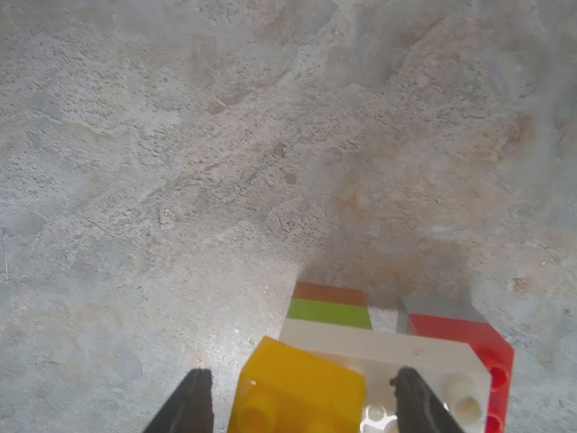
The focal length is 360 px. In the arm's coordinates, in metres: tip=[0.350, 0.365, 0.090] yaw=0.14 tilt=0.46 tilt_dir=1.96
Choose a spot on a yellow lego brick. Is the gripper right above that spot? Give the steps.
Yellow lego brick: at (279, 418)
Where the gripper would land: (302, 384)
Offset right in the picture ≈ -0.002 m
Offset up in the picture ≈ 0.006 m, after correcting for the viewing angle (in raw pixels, the point is below the landing spot)
Picture right, in the arm's axes = (cos(yaw), sin(yaw)) = (cos(0.14), sin(0.14)) = (0.990, 0.140)
Picture up, in the arm's axes = (-sin(yaw), cos(yaw)) = (-0.140, 0.990)
Move = offset right * picture right + offset up * picture up = -0.002 * (0.990, 0.140) + 0.006 * (-0.140, 0.990) = (-0.003, 0.006) m
Target = tip + move = (0.350, 0.365) + (-0.003, 0.006) = (0.347, 0.371) m
Distance to move = sqrt((-0.003)^2 + 0.006^2) = 0.007 m
Lined up (within 0.02 m)? 0.007 < 0.02, so yes
